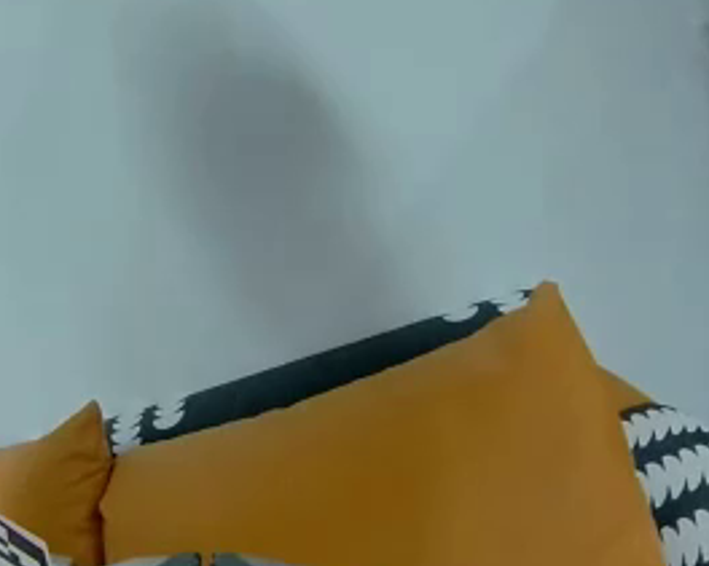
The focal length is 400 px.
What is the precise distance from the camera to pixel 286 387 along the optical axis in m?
0.493

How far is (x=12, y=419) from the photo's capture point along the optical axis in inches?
18.14

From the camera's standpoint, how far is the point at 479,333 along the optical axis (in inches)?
16.25

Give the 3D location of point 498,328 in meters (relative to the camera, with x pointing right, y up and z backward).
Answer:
(0.139, -0.041, -0.407)

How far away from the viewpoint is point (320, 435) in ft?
1.120

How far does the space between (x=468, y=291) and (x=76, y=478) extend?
1.723 feet

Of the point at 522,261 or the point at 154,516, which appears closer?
the point at 154,516

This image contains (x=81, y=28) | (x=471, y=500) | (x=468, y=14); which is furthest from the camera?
(x=468, y=14)

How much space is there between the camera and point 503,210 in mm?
552

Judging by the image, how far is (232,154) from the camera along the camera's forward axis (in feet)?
1.528

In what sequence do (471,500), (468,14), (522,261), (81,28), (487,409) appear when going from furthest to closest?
(522,261) > (468,14) > (81,28) > (487,409) > (471,500)

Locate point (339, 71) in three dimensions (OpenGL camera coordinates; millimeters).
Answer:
(-6, 247, -473)

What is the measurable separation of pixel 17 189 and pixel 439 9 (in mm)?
572

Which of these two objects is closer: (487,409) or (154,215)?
(487,409)

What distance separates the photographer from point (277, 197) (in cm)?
48.8

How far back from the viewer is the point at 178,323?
49.3 centimetres

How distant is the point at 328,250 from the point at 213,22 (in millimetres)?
305

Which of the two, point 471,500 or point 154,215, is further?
point 154,215

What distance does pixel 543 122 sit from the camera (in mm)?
539

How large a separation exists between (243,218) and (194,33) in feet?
0.752

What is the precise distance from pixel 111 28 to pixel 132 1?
4.1 centimetres

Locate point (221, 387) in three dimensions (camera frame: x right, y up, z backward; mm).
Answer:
(-173, -140, -514)

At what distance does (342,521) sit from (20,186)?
1.763ft
